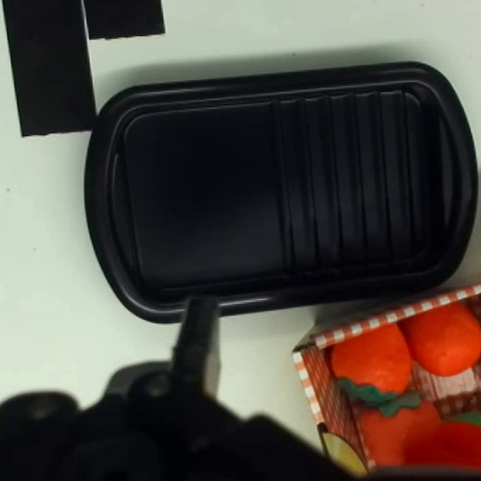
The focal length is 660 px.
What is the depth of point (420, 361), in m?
0.451
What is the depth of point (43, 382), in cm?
46.1
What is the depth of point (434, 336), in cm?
44.2
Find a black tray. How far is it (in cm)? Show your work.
Pixel: (282, 183)
Opposite edges: (87, 211), (476, 172)
Apparent span = sqrt((476 - 87)^2 + (211 - 172)^2) = 391 px
True span ≈ 25.9 cm
Distance = focal length * true span / apparent span = 660 * 25.9 / 391 = 43.7 cm
